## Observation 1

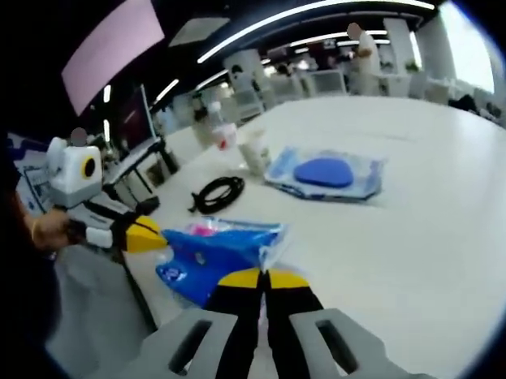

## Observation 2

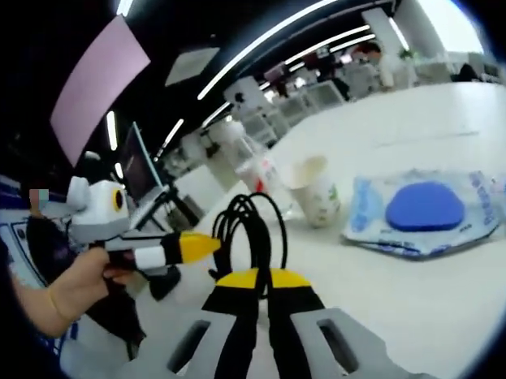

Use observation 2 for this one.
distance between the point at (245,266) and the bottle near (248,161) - 0.160 m.
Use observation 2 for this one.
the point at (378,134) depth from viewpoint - 0.330 m.
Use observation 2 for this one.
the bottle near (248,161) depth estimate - 0.246 m.
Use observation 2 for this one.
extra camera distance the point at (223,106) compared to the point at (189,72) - 2.237 m.
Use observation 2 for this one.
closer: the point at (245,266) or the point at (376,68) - The point at (245,266).
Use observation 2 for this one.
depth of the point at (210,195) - 1.969 m.
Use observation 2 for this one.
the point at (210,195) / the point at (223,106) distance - 3.968 m.
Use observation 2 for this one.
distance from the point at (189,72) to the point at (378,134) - 3.527 m.
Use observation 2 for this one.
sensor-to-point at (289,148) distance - 0.623 m.
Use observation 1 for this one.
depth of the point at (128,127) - 0.640 m.
